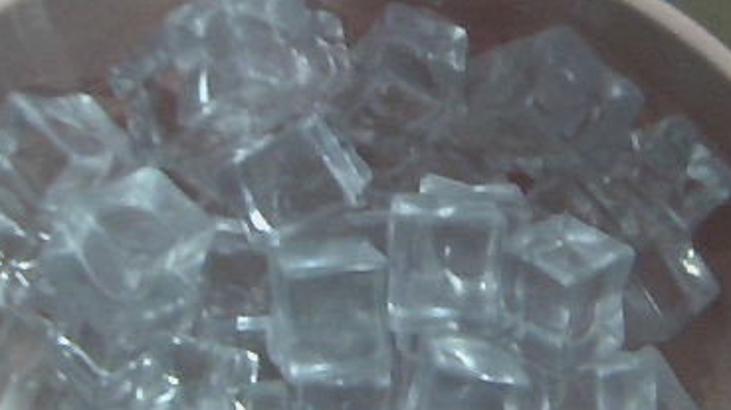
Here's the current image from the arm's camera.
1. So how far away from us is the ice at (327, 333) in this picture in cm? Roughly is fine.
From the lens, the ice at (327, 333) is about 18 cm away.
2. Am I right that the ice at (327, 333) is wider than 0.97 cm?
Yes
